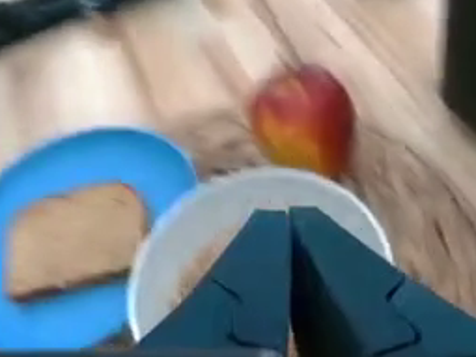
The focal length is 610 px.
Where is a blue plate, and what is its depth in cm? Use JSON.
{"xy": [111, 154], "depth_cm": 50.7}
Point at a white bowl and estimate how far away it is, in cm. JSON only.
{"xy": [213, 210], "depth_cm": 38.8}
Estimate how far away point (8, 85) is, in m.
0.665
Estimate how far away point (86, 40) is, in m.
0.694
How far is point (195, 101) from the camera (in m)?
0.581
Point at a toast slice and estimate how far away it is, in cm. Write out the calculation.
Pixel: (77, 234)
Edges: (7, 255), (146, 221)
Apparent size = √((146 - 7)² + (255 - 221)²) = 143 px
Real size ≈ 10.5 cm
Distance = focal length · real size / apparent size = 610 · 10.5 / 143 = 44.8 cm
